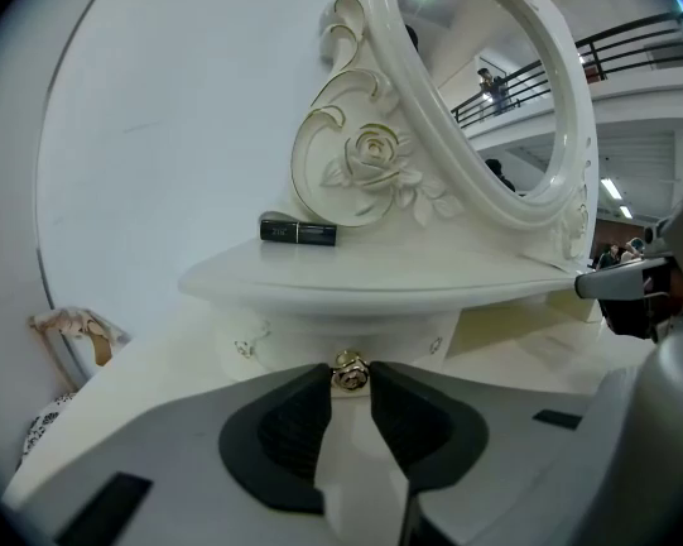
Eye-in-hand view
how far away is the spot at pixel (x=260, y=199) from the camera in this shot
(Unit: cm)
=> 18.8 cm
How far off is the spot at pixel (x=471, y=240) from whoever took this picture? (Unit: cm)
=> 22.8 cm
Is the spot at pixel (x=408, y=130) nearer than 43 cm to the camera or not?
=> Yes
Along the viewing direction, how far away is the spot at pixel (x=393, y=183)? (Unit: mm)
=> 188 mm
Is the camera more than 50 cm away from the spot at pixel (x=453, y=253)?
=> No
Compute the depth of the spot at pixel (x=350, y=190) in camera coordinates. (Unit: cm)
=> 18.4 cm
